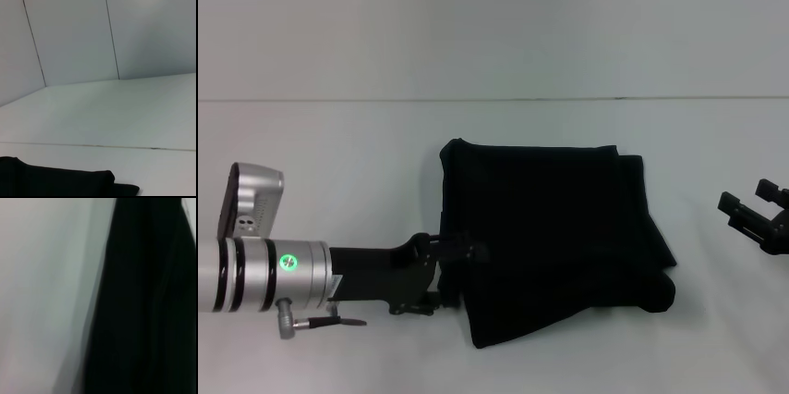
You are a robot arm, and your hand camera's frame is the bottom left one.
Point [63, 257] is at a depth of 16.3 cm.
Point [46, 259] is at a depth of 15.0 cm.
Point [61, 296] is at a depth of 16.3 cm.
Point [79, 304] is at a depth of 18.1 cm.
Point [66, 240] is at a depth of 16.6 cm.
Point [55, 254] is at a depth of 15.7 cm.
